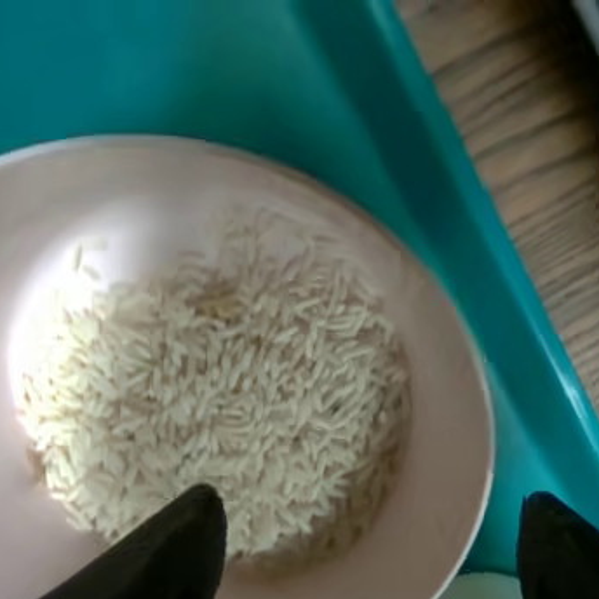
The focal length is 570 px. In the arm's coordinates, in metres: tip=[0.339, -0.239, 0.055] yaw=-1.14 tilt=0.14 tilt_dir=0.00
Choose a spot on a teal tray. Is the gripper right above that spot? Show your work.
Teal tray: at (77, 70)
Going straight down, the gripper lands at: (360, 398)
Offset right in the image ≈ -0.060 m
Offset up in the image ≈ 0.073 m
Image right, in the arm's axes = (cos(yaw), sin(yaw)) = (cos(-1.14), sin(-1.14)) = (0.418, -0.909)
Image up, in the arm's axes = (-sin(yaw), cos(yaw)) = (0.909, 0.418)
Move = offset right × image right + offset up × image up = -0.060 × (0.418, -0.909) + 0.073 × (0.909, 0.418) = (0.041, 0.085) m
New position = tip + move = (0.339, -0.239) + (0.041, 0.085) = (0.380, -0.154) m
Length of the move = √(0.041² + 0.085²) = 0.094 m
Lined up (within 0.02 m)? 0.094 ≥ 0.02, so no
